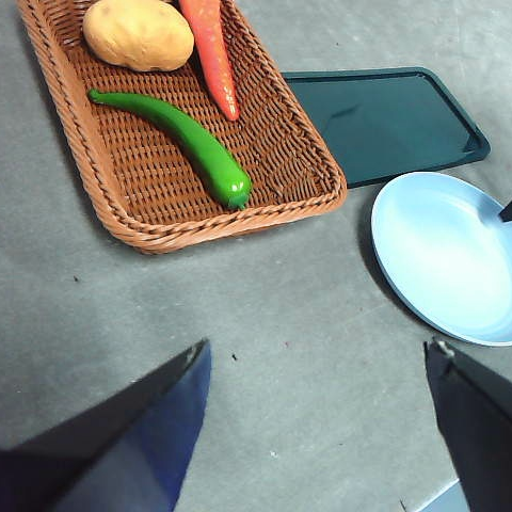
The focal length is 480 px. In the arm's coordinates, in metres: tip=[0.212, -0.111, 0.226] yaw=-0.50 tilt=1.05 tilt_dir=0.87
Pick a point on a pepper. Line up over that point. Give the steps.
Pepper: at (201, 144)
Where the gripper would land: (203, 507)
Gap right in the picture: about -0.047 m
Gap up in the picture: about 0.255 m
Picture right, in the arm's axes = (cos(yaw), sin(yaw)) = (cos(-0.50), sin(-0.50)) = (0.878, -0.479)
Picture up, in the arm's axes = (-sin(yaw), cos(yaw)) = (0.479, 0.878)
Move = gap right * picture right + gap up * picture up = -0.047 * (0.878, -0.479) + 0.255 * (0.479, 0.878) = (0.081, 0.246) m
Target = tip + move = (0.212, -0.111) + (0.081, 0.246) = (0.293, 0.135) m
Distance to move = sqrt(0.081^2 + 0.246^2) = 0.259 m
Lined up before moving (within 0.02 m)? 0.259 >= 0.02, so no
